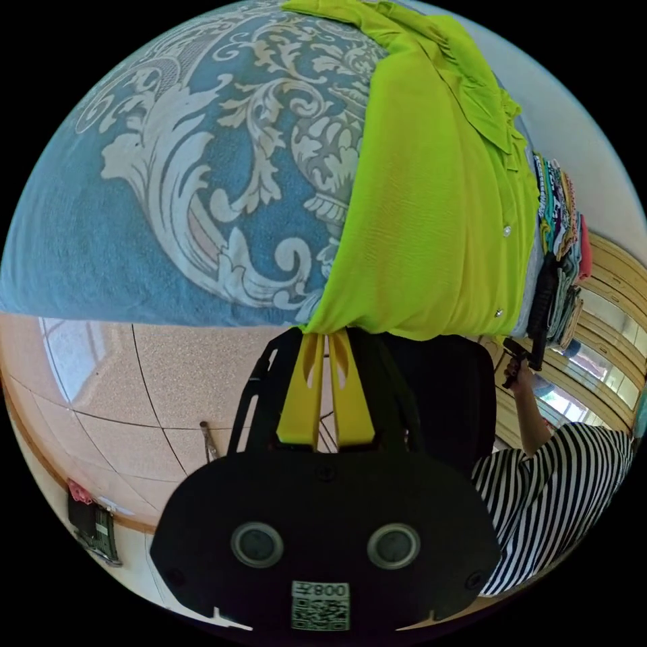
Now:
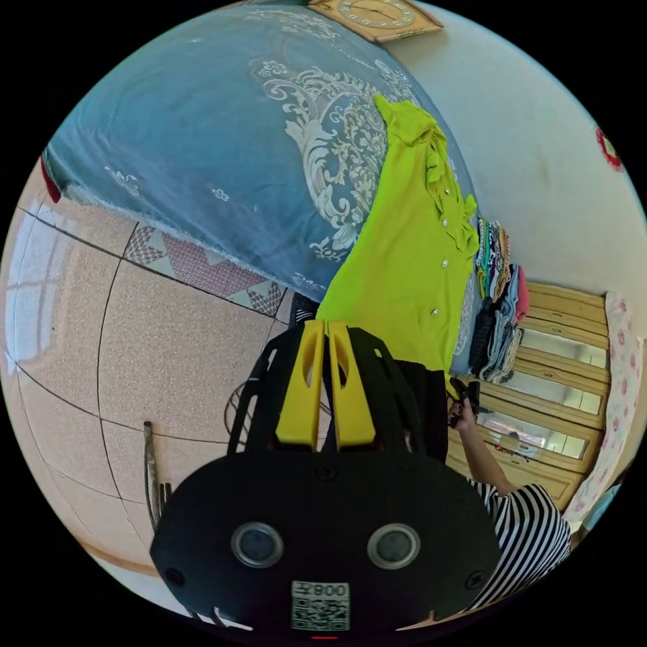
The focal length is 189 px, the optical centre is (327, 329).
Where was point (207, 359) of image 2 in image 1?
[243, 361]
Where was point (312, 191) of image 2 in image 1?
[198, 273]
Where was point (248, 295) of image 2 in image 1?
hidden
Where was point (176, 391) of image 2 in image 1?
[222, 393]
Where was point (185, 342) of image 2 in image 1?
[216, 351]
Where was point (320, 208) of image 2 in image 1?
[238, 294]
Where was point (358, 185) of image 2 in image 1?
[328, 168]
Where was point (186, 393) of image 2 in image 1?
[231, 392]
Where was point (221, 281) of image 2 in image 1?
hidden
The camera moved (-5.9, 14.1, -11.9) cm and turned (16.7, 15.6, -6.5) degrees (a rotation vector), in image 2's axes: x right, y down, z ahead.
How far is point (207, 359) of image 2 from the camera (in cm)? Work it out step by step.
Match in image 1: (243, 361)
Lens distortion: too large to triangulate
Depth ~ 64.5 cm
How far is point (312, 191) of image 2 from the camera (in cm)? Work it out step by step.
Match in image 1: (198, 273)
Lens distortion: too large to triangulate
Depth ~ 17.9 cm
